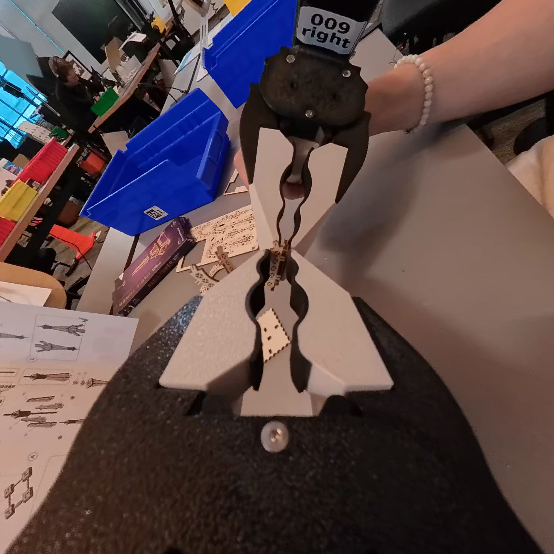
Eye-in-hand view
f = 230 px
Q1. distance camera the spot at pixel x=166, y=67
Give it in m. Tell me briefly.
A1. The spot at pixel x=166, y=67 appears at a camera distance of 3.036 m.

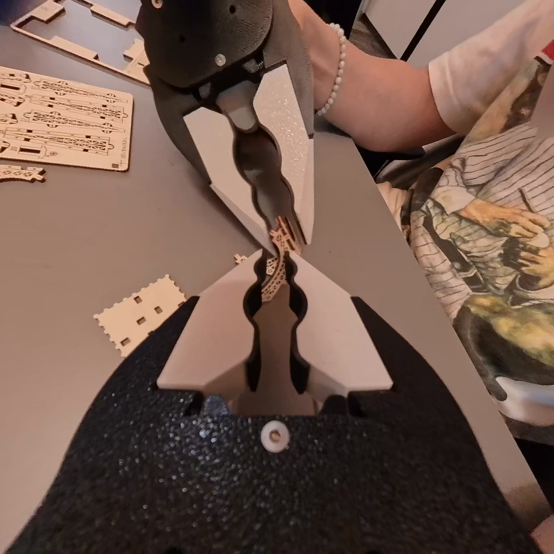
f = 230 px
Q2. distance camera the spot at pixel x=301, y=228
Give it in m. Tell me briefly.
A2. The spot at pixel x=301, y=228 appears at a camera distance of 0.153 m.

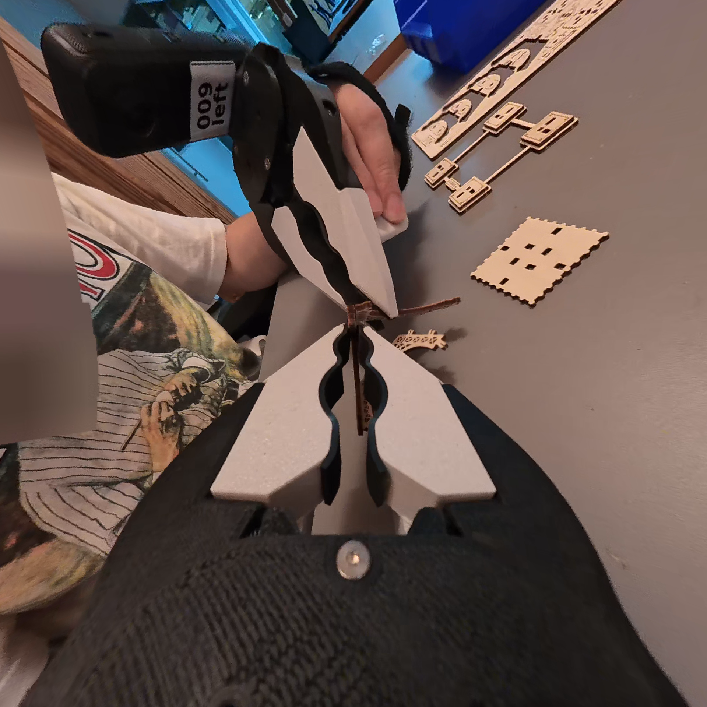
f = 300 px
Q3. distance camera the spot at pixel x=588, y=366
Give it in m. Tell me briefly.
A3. The spot at pixel x=588, y=366 appears at a camera distance of 0.121 m.

